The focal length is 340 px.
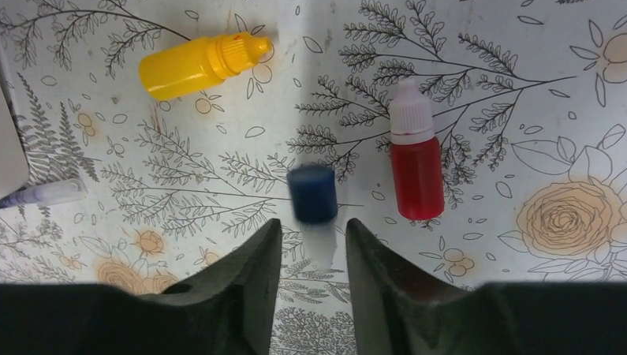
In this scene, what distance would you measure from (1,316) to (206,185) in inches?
6.43

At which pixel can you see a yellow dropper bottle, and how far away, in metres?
(202, 65), 0.144 metres

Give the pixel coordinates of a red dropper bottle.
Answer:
[416,169]

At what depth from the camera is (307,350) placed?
228 millimetres

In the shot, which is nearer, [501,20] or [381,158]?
[501,20]

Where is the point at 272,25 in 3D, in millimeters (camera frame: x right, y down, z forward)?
(-18, -66, 148)

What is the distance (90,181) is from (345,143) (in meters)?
0.17

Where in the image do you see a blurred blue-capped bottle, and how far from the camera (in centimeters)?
[311,194], 15.7 centimeters

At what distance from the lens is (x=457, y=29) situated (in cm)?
13.2

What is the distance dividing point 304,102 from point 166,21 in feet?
0.24

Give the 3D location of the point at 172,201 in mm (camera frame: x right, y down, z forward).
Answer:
(-84, 14, 203)

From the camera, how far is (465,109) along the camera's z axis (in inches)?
5.62

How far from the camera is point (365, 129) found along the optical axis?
157 millimetres

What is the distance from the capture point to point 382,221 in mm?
174

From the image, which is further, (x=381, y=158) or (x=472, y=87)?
(x=381, y=158)

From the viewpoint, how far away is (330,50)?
14.6 cm

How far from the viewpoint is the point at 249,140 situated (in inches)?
6.84

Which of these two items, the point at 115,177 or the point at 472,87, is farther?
the point at 115,177

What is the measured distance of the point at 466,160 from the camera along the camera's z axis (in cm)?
15.1

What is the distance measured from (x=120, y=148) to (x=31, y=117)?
0.06m
